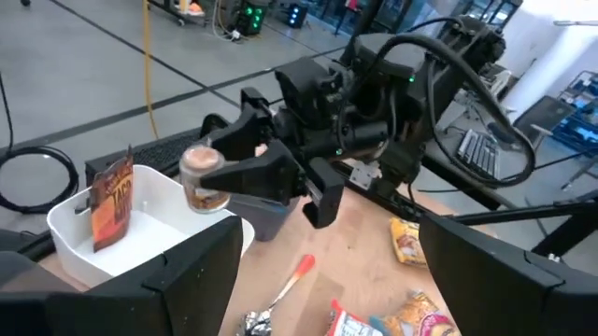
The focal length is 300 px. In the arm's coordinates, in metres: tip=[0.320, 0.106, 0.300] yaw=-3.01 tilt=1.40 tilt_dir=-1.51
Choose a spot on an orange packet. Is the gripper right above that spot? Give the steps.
Orange packet: pixel (113, 200)
Where the gripper would land: below the picture
Error right in the picture ~ -0.163 m
Error up in the picture ~ 0.194 m
Picture right, in the arm's axes = (cos(yaw), sin(yaw)) = (cos(-3.01), sin(-3.01)) = (-0.991, -0.131)
Picture up, in the arm's axes = (-sin(yaw), cos(yaw)) = (0.131, -0.991)
Move = error right * picture right + error up * picture up = -0.163 * (-0.991, -0.131) + 0.194 * (0.131, -0.991) = (0.187, -0.171) m
Target = tip + move = (0.320, 0.106) + (0.187, -0.171) = (0.507, -0.065) m
Length of the move = sqrt(0.187**2 + (-0.171)**2) = 0.253 m
Lined up (within 0.02 m)? 0.253 >= 0.02, so no
